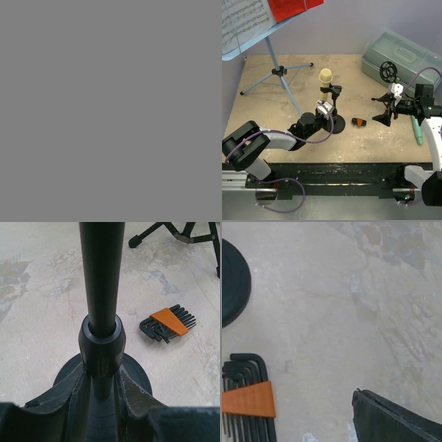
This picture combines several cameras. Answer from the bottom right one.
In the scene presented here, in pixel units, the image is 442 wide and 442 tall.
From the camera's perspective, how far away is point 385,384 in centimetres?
39.9

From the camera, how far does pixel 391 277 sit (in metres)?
0.45

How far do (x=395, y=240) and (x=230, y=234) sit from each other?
0.18 meters

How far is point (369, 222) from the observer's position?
0.47 m

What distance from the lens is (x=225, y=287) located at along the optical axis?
0.38 metres

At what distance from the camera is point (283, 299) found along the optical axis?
40.8 cm

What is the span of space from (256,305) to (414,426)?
1.008ft

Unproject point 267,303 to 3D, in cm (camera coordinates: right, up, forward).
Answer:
(-6.4, 2.8, 40.3)

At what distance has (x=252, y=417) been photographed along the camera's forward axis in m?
0.34

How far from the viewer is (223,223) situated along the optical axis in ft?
1.40

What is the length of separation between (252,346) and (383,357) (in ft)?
0.41

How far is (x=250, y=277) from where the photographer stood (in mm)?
397

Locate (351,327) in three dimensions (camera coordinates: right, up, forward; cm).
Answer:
(1.7, 0.5, 41.5)

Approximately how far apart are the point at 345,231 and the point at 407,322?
12.0cm

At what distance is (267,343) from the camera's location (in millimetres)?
385

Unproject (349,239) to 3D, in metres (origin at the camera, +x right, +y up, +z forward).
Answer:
(0.017, 0.102, 0.459)

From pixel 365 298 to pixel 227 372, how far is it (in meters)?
0.17
